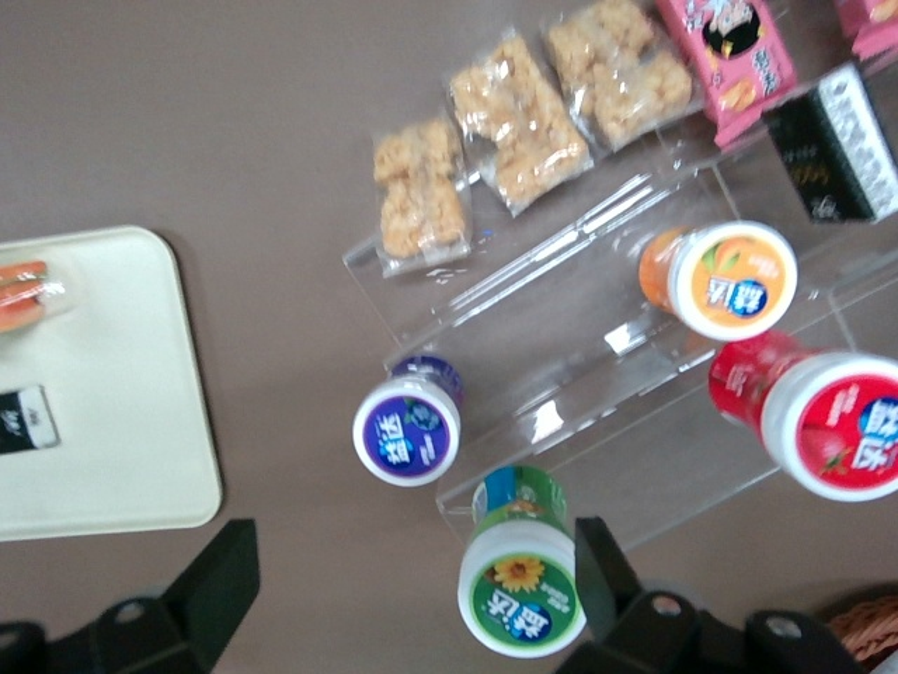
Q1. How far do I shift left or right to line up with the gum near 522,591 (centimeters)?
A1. right 3.7

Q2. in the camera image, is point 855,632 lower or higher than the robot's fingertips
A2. lower

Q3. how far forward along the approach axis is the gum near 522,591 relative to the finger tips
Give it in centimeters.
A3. 5.8

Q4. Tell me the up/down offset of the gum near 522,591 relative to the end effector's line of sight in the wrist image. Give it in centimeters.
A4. down 5.8

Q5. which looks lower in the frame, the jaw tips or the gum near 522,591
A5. the gum near 522,591

